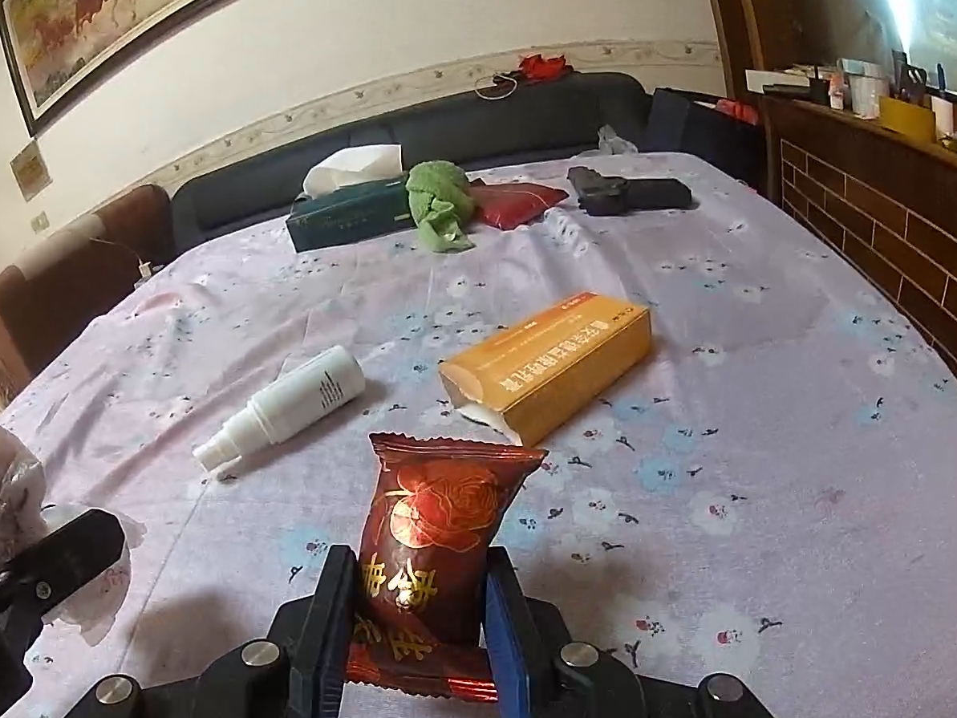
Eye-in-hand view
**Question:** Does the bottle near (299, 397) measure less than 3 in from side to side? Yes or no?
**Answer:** Yes.

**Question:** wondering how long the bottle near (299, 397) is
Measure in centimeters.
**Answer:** 9.8 cm.

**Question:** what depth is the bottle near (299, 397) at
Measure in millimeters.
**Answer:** 248 mm.

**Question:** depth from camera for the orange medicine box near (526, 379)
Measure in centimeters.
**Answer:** 20.7 cm.

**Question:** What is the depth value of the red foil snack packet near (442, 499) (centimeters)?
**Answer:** 11.6 cm.

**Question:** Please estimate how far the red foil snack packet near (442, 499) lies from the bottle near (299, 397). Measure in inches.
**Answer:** 5.9 in.

